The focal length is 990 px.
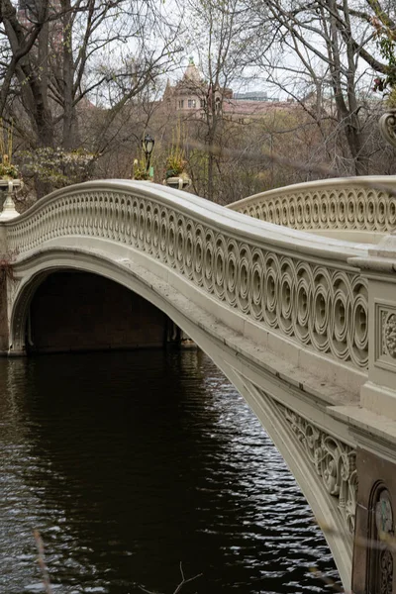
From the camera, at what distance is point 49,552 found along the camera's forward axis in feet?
25.9

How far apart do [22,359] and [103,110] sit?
639 inches

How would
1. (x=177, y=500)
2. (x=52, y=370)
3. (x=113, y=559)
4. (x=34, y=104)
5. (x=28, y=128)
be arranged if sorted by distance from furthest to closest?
1. (x=28, y=128)
2. (x=34, y=104)
3. (x=52, y=370)
4. (x=177, y=500)
5. (x=113, y=559)

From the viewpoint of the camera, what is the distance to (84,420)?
43.1ft

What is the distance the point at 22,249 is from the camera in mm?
18328

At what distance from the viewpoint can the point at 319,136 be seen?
2819 cm

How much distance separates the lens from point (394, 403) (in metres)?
4.07

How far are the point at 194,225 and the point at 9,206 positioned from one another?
1293cm

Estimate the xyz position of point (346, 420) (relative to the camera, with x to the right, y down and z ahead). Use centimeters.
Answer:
(64, 53, 427)

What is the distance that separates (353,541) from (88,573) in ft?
11.5

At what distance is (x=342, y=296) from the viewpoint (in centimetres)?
491

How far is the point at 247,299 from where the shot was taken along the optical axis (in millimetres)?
6848

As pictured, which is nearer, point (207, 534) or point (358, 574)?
point (358, 574)

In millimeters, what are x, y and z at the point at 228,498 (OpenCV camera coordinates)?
(284, 1895, 9273)

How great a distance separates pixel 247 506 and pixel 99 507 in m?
1.37

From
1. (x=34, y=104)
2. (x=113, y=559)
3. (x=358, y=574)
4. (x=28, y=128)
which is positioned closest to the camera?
(x=358, y=574)

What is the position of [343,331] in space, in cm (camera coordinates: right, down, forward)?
(73, 17, 495)

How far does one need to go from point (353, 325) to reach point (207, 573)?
3.26 metres

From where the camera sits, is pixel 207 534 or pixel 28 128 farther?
pixel 28 128

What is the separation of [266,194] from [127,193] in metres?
5.11

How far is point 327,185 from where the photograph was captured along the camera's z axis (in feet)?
44.9

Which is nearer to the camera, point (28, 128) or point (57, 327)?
point (57, 327)

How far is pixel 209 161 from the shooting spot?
87.4ft
